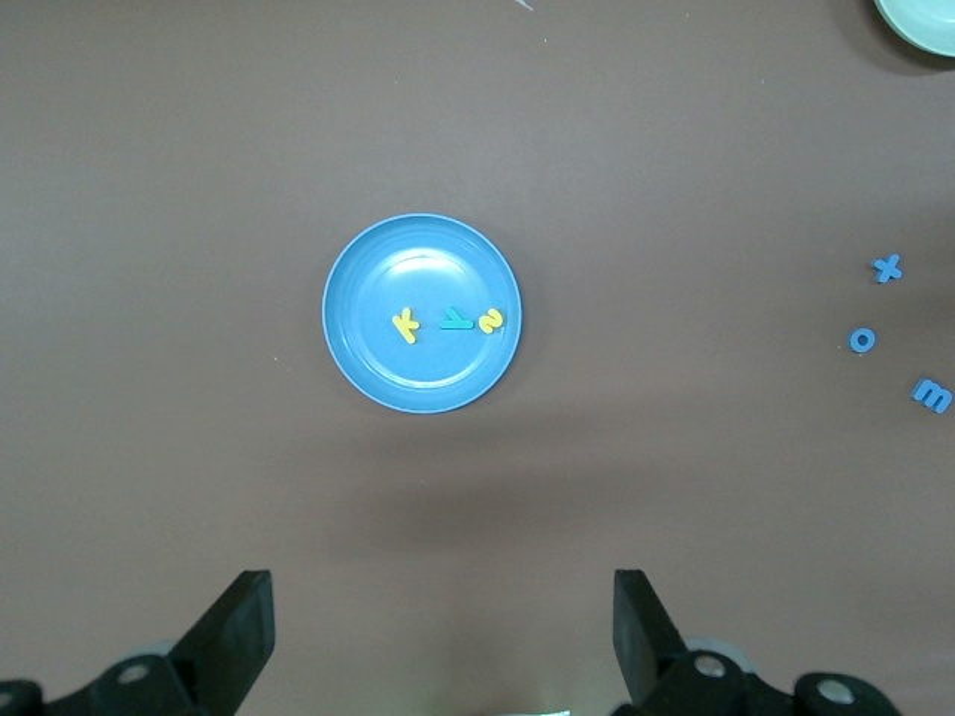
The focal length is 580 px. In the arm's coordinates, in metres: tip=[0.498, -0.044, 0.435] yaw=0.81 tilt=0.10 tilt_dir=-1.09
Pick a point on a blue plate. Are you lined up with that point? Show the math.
Blue plate: pixel (423, 297)
Spot straight below the gripper: (485, 349)
Error right in the image ≈ -0.063 m
Error up in the image ≈ 0.053 m
Image right, in the arm's axes = (cos(yaw), sin(yaw)) = (cos(0.81), sin(0.81)) = (0.689, 0.724)
Image up, in the arm's axes = (-sin(yaw), cos(yaw)) = (-0.724, 0.689)
Move = error right * image right + error up * image up = -0.063 * (0.689, 0.724) + 0.053 * (-0.724, 0.689) = (-0.082, -0.009) m
Target = tip + move = (0.498, -0.044) + (-0.082, -0.009) = (0.416, -0.053) m
Distance to move = sqrt((-0.082)^2 + (-0.009)^2) = 0.082 m
Lined up (within 0.02 m)? 0.082 >= 0.02, so no
